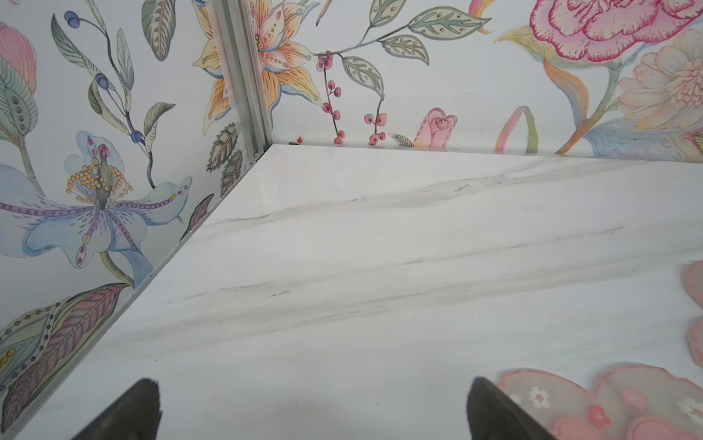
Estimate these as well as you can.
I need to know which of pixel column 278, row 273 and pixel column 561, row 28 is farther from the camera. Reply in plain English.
Pixel column 561, row 28 is the more distant one.

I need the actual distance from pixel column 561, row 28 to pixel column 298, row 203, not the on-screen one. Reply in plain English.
Around 34.9 centimeters, point to point.

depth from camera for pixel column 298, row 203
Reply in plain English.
Close to 35.8 centimeters.

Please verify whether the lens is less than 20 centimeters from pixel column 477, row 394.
Yes

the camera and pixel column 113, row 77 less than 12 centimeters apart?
No

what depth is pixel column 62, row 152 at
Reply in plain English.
Close to 24.5 centimeters.

